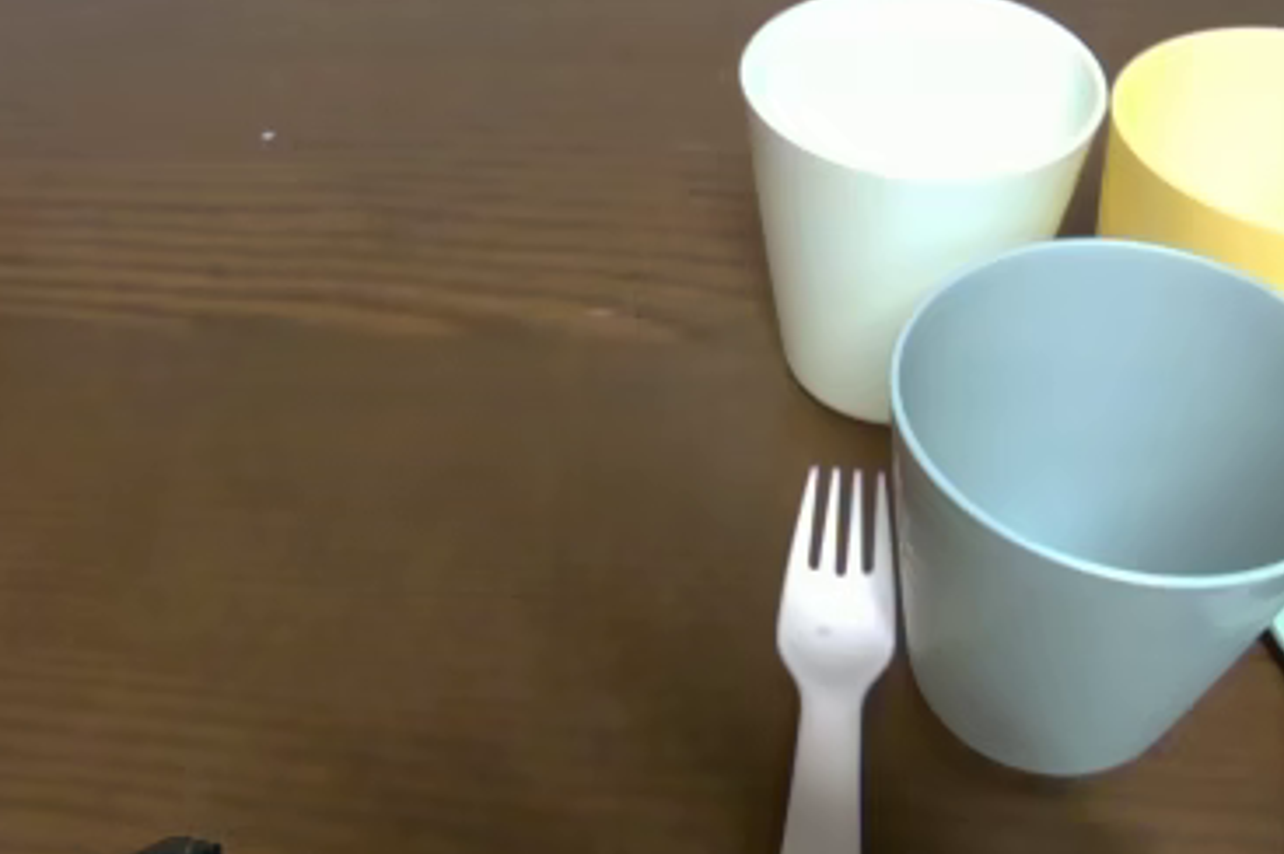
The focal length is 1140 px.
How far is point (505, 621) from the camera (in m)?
0.25
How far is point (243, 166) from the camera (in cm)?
36.6
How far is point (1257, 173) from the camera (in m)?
0.26
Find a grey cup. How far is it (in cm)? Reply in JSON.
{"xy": [1138, 414], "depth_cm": 21.9}
